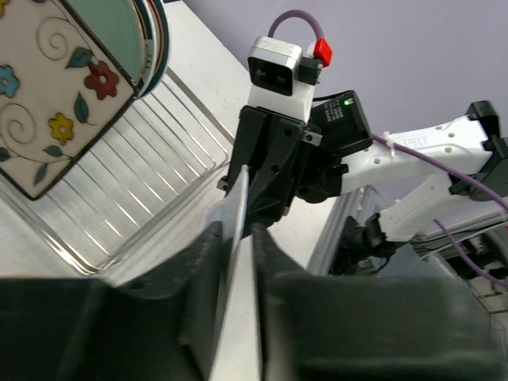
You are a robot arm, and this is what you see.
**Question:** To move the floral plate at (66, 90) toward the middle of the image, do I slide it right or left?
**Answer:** Right

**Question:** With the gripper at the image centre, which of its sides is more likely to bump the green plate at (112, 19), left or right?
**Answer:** Left

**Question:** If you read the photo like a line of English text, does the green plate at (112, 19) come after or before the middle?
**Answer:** Before

